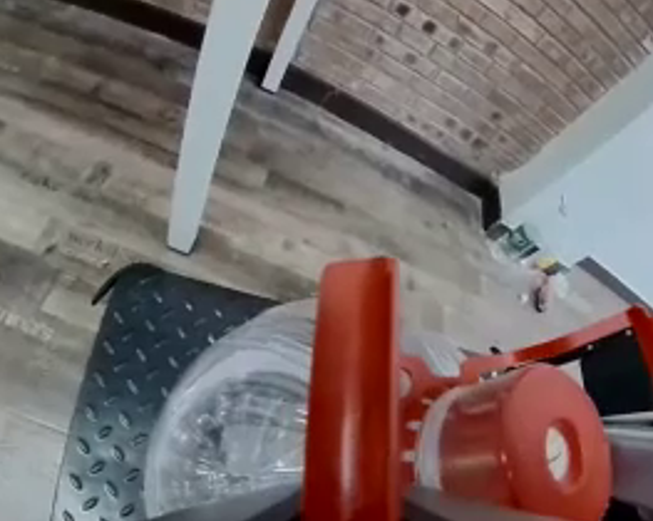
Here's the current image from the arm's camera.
<question>What depth would a depth sensor at the camera report for the point at (314,16) (centimetres)?</question>
<answer>103.3</answer>
<question>How much more depth does the point at (316,75) have than the point at (607,383) (centimetres)?</question>
<answer>64.6</answer>
<question>how about the point at (438,293), is it farther than 200 cm from the camera
True or false?</question>
<answer>False</answer>
<question>Between the point at (314,105) and the point at (607,383), how far is it (centimetres)?</question>
<answer>117.5</answer>
<question>How far off is the point at (314,16) from the point at (438,293) (centimetres)?</question>
<answer>91.9</answer>
<question>Tell me how far it is between the point at (602,90) and the point at (316,75). Report lengths in centimetres.</question>
<answer>93.4</answer>
<question>How much distance separates the camera from the point at (341,194) (centimetres)?</question>
<answer>110.3</answer>
